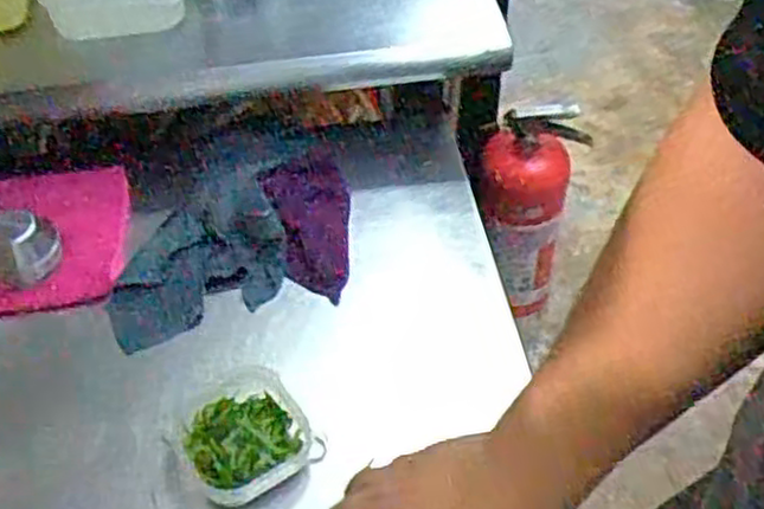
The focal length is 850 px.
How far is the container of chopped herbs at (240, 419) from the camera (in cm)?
59.9
